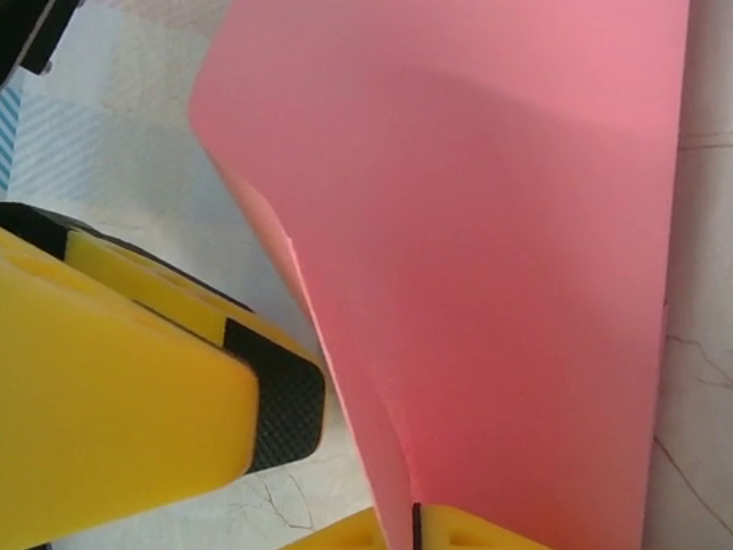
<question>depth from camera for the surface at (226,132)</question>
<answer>18.6 cm</answer>
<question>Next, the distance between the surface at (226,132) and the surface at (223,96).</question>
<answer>1.2 cm</answer>
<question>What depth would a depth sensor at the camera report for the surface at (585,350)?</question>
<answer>8.8 cm</answer>
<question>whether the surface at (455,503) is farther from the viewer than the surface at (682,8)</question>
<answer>Yes</answer>
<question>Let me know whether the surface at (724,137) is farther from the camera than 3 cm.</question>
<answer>Yes</answer>
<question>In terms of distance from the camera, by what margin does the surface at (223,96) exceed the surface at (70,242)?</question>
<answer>6.5 cm</answer>
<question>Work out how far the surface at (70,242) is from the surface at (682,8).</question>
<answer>11.2 cm</answer>
